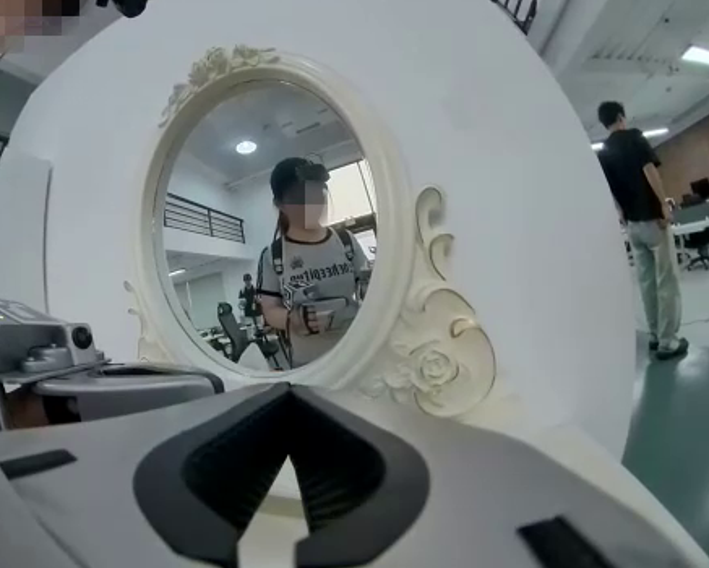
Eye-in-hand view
Input: What's the range from the camera to the point at [242, 179]? Tell me briefly.
Output: 39.4 cm from the camera.
Input: Please report how much more distance separates the camera from the point at [310, 348] than from the point at [502, 294]. Tell me briefly.
Output: by 6.8 cm
Input: depth from camera for the point at [294, 60]
Answer in a sentence.
Output: I'd say 30.6 cm.
Input: Which object, the point at [390, 189] or the point at [281, 98], has more distance to the camera? Answer in a sentence.
Output: The point at [281, 98] is the more distant one.
